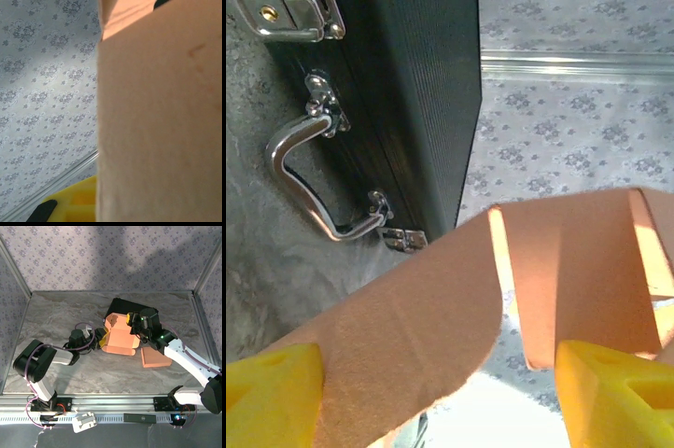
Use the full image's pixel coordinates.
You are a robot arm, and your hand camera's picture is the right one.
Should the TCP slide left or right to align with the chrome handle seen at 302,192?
left
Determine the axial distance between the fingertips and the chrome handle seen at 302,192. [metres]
0.114
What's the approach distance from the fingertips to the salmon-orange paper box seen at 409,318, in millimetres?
8
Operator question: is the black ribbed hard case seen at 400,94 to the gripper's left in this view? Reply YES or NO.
YES
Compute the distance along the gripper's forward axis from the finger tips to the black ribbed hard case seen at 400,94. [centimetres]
11.0
